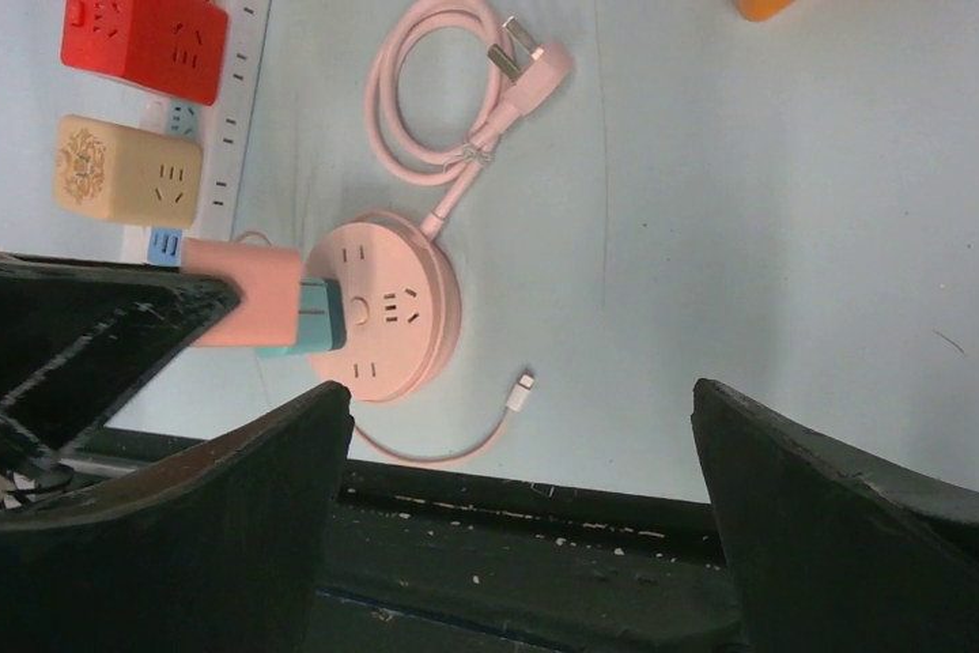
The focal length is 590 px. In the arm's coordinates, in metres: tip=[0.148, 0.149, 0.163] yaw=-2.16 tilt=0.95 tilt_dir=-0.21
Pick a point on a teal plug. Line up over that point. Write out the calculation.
Teal plug: pixel (320, 305)
Where the gripper would land: (668, 356)
Error right in the image ≈ -0.177 m
Error up in the image ≈ 0.025 m
Image right, in the arm's axes = (cos(yaw), sin(yaw)) = (cos(-2.16), sin(-2.16)) = (-0.556, -0.831)
Image up, in the arm's axes = (-sin(yaw), cos(yaw)) = (0.831, -0.556)
Move = error right * image right + error up * image up = -0.177 * (-0.556, -0.831) + 0.025 * (0.831, -0.556) = (0.119, 0.133) m
Target = tip + move = (0.148, 0.149) + (0.119, 0.133) = (0.267, 0.282) m
Length of the move = sqrt(0.119^2 + 0.133^2) = 0.178 m
Lined up before moving (within 0.02 m)? 0.178 >= 0.02, so no
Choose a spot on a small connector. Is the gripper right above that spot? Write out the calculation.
Small connector: pixel (524, 387)
Where the gripper would land: (668, 356)
Error right in the image ≈ -0.077 m
Error up in the image ≈ -0.019 m
Image right, in the arm's axes = (cos(yaw), sin(yaw)) = (cos(-2.16), sin(-2.16)) = (-0.556, -0.831)
Image up, in the arm's axes = (-sin(yaw), cos(yaw)) = (0.831, -0.556)
Move = error right * image right + error up * image up = -0.077 * (-0.556, -0.831) + (-0.019) * (0.831, -0.556) = (0.027, 0.075) m
Target = tip + move = (0.148, 0.149) + (0.027, 0.075) = (0.175, 0.224) m
Length of the move = sqrt(0.027^2 + 0.075^2) = 0.080 m
Lined up (within 0.02 m)? 0.080 >= 0.02, so no
